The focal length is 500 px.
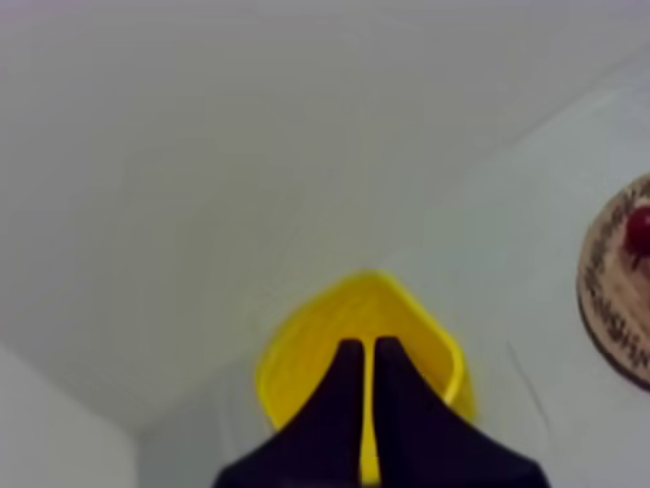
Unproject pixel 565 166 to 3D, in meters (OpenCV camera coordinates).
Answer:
(0.346, -0.113, 0.664)

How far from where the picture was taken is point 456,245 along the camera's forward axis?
684mm

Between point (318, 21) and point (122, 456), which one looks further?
point (122, 456)

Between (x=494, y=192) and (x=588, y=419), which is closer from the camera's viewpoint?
(x=588, y=419)

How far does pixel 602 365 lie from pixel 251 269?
474 millimetres

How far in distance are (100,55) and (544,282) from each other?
0.59 meters

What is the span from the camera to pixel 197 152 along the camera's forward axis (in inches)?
24.05

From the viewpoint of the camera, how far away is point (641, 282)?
0.47 m

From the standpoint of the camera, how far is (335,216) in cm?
71.4

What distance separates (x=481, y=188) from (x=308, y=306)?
337mm

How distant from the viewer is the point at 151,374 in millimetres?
726

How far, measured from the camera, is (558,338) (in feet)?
1.64

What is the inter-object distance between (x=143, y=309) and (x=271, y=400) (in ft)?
0.85

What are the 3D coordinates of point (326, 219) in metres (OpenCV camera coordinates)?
(0.002, -0.034, 0.712)

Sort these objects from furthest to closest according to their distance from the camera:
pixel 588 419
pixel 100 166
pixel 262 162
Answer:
pixel 262 162 > pixel 100 166 > pixel 588 419

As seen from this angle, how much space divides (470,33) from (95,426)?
2.694ft

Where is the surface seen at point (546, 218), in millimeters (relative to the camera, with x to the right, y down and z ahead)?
(294, -34, 622)

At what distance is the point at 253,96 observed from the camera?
0.60 meters

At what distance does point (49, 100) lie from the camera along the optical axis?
0.52 metres

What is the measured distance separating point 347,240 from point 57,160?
42.0 cm

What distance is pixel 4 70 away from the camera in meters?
0.48

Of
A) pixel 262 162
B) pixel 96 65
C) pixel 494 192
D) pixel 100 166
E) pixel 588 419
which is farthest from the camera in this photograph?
pixel 494 192

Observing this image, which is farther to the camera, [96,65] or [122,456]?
[122,456]
